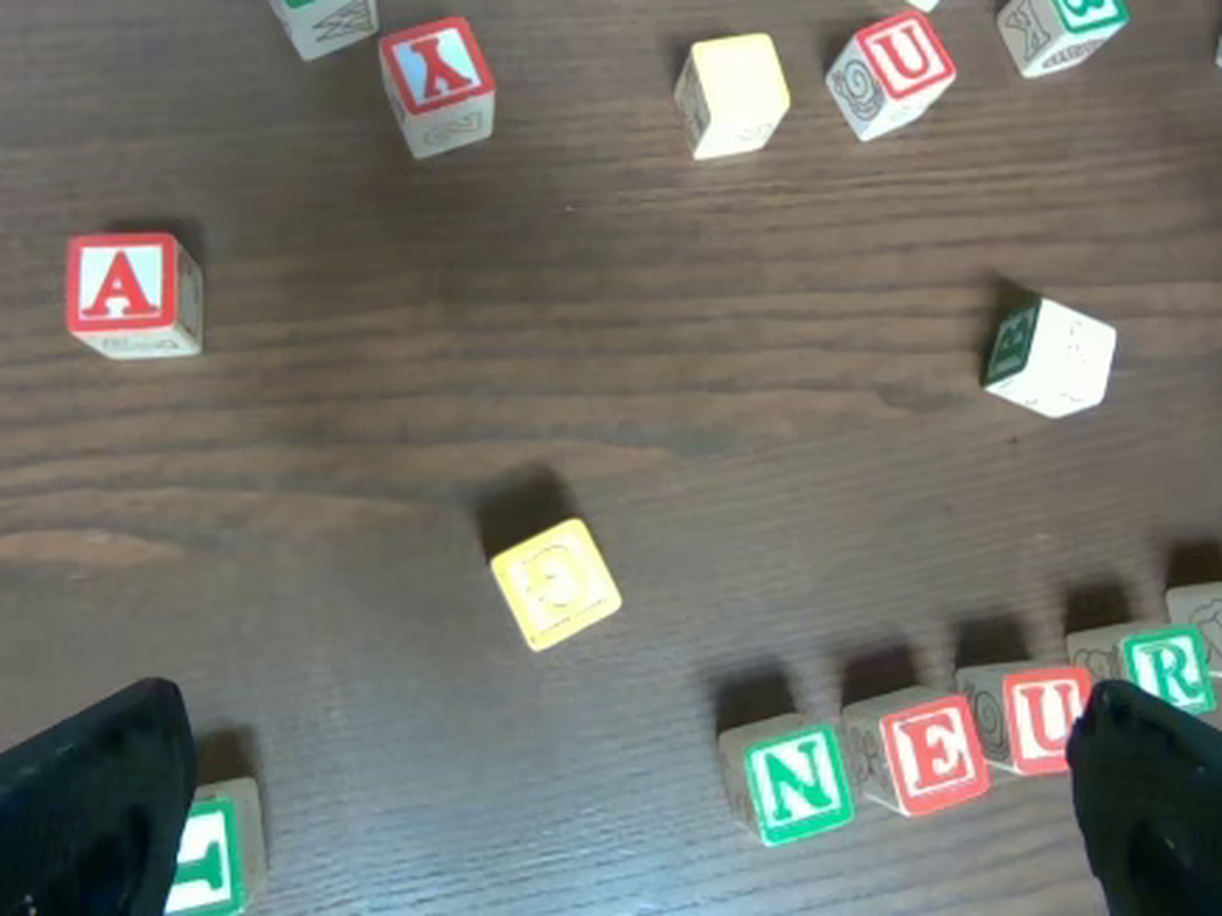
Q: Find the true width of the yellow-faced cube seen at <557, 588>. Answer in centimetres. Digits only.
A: 3
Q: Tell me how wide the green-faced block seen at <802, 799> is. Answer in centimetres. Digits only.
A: 3
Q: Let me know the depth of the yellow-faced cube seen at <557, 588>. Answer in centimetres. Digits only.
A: 27
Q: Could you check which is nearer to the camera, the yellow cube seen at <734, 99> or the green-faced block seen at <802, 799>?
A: green-faced block
